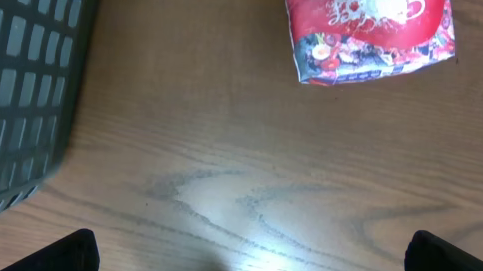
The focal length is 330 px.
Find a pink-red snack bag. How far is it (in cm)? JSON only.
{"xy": [370, 7], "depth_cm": 26.2}
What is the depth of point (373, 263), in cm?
33.8
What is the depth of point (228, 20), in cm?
33.2
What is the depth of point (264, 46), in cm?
33.2
